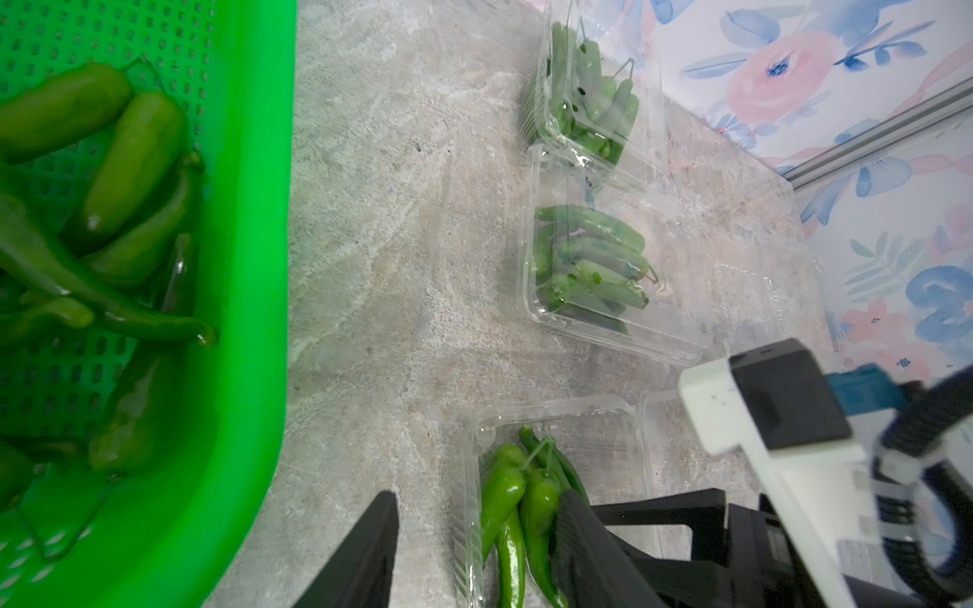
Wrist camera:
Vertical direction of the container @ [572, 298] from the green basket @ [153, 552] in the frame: up
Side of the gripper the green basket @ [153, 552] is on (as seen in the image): left
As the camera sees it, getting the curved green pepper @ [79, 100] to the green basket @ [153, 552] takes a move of 0.09m to the right, 0.15m down and 0.06m back.
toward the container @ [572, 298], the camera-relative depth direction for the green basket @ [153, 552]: farther
